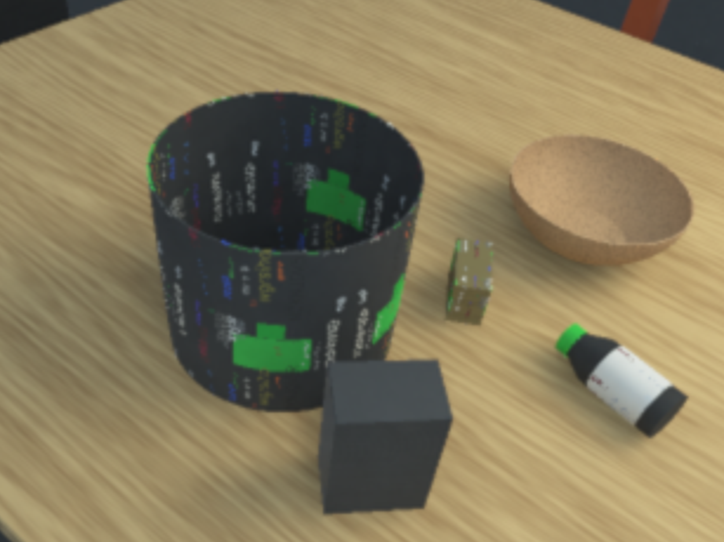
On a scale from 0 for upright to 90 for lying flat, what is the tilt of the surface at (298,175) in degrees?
0

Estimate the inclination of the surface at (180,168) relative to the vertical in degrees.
0

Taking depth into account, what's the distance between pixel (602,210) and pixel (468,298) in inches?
10.2

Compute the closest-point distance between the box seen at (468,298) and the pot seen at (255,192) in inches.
2.1

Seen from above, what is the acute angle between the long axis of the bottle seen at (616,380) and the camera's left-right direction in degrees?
51

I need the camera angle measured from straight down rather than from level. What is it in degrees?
48

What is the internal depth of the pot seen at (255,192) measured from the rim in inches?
6.9

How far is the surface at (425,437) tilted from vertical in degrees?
0

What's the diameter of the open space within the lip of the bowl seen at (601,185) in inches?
7.3

